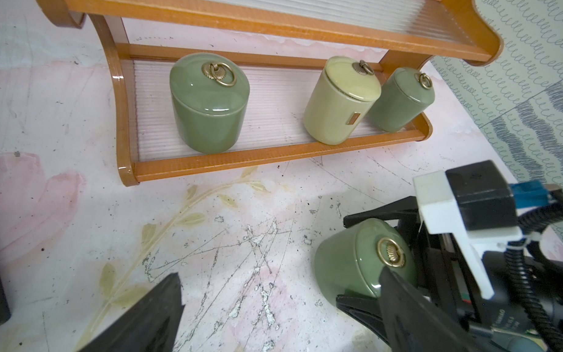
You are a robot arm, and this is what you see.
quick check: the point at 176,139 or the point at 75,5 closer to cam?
the point at 75,5
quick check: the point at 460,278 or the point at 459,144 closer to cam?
the point at 460,278
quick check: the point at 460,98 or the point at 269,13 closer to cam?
the point at 269,13
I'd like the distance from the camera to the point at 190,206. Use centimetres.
23.7 cm
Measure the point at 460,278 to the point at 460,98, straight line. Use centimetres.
68.1 cm
